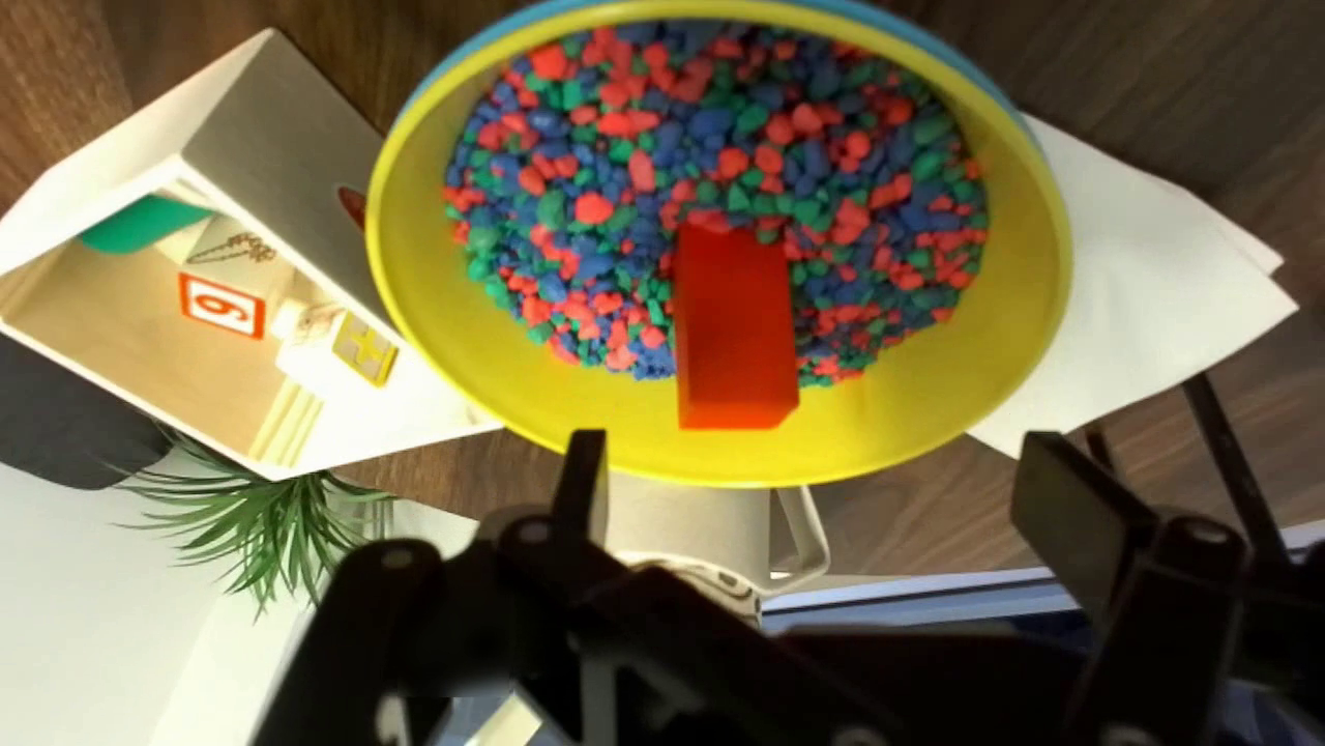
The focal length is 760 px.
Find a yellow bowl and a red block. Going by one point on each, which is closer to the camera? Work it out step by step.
Yellow bowl: pixel (880, 419), depth ≈ 25.0 cm
Red block: pixel (735, 333), depth ≈ 20.4 cm
Depths: 20.4 < 25.0
Closer: red block
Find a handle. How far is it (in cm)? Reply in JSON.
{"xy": [805, 526], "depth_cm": 32.4}
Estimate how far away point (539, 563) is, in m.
0.107
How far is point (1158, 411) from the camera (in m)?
0.336
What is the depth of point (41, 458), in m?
1.198
